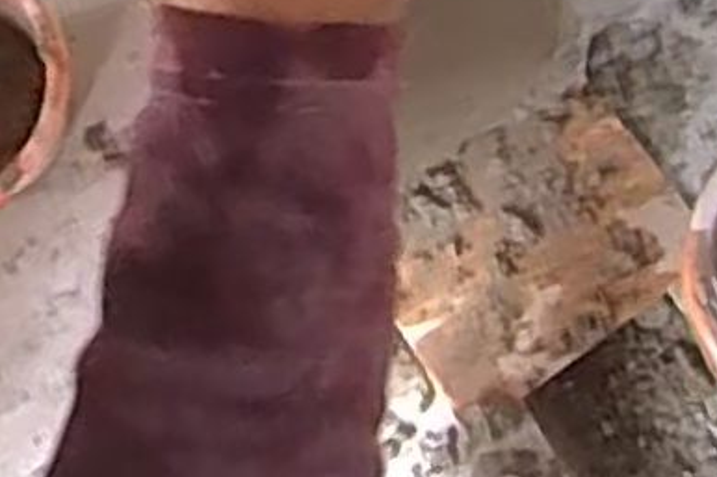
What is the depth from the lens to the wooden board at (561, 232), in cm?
125.4
